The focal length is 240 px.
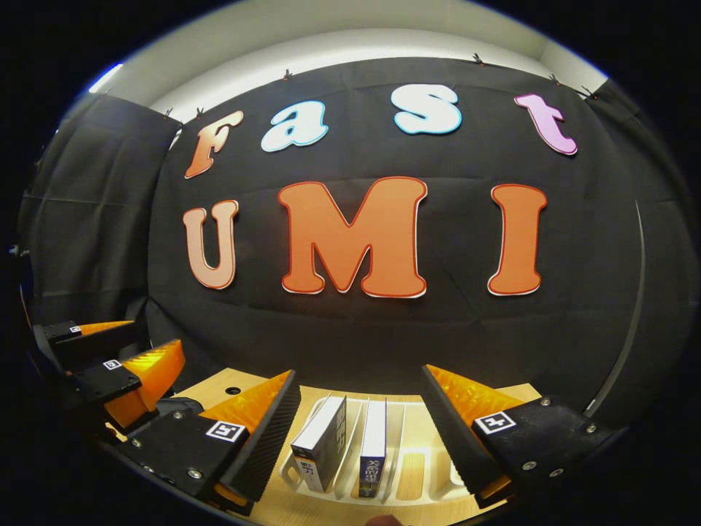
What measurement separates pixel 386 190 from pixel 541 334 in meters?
0.616

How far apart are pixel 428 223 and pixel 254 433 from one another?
0.509 metres

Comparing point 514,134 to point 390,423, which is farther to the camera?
point 514,134

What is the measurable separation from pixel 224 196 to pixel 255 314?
43.3 centimetres

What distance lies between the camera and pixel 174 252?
73.5 cm

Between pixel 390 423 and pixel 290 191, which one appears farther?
pixel 290 191

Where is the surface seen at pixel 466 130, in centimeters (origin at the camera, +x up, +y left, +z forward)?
(37.4, -28.4, 44.3)

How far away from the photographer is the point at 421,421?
0.332 m

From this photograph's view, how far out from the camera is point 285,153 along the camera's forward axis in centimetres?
57.5

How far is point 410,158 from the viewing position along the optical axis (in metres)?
0.486

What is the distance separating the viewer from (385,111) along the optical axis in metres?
0.499

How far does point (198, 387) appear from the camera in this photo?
592mm

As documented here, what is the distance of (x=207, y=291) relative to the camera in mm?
703

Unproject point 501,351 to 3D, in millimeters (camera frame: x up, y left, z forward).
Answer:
(-276, -420, 513)

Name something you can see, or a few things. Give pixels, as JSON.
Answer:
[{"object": "bookshelf", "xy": [412, 478]}]

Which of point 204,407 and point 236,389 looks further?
point 236,389

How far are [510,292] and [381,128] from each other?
0.561 m

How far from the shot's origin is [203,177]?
2.191 ft
